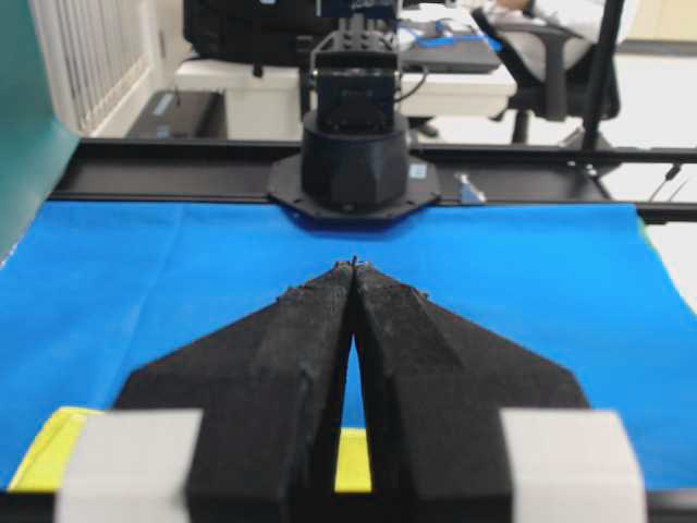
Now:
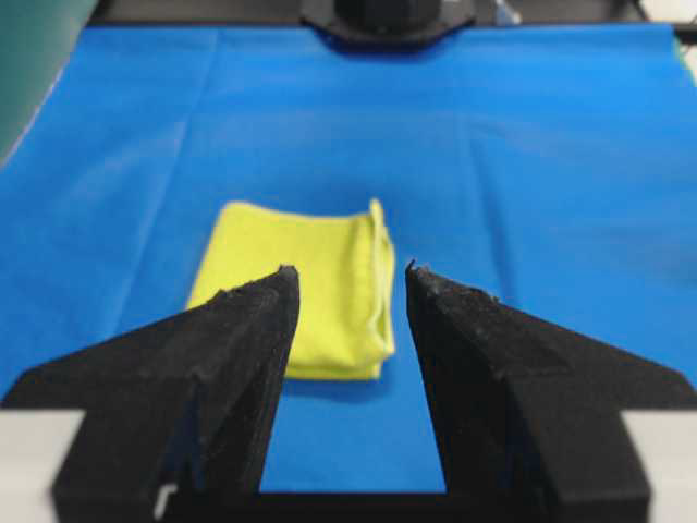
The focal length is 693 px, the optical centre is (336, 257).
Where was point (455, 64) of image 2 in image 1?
[422, 242]
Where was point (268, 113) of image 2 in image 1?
[230, 291]
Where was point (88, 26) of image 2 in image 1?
[50, 200]
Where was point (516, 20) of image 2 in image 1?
[481, 198]
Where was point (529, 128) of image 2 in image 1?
[500, 307]
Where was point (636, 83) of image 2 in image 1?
[604, 261]
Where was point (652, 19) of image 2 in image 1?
[615, 198]
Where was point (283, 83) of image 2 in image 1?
[247, 259]
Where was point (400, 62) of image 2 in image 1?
[366, 239]
